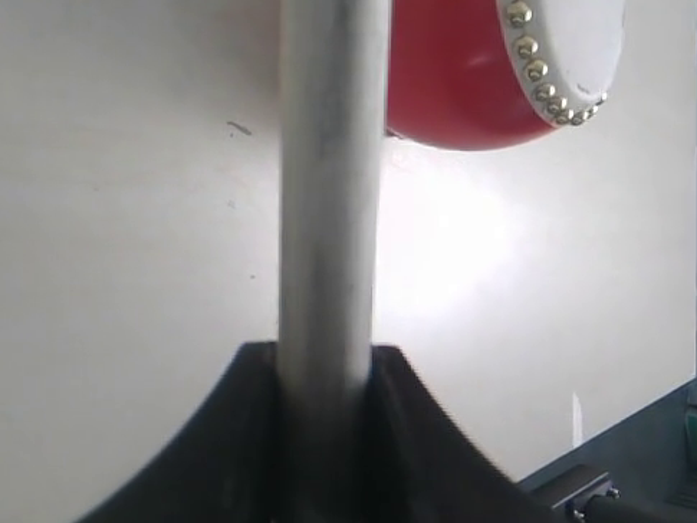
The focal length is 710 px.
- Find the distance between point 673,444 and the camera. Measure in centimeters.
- 328cm.
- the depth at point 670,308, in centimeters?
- 78cm.
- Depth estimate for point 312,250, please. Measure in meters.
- 0.09m.
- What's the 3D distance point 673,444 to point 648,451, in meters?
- 0.35m.
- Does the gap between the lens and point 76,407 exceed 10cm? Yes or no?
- Yes.
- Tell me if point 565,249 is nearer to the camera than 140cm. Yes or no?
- Yes.
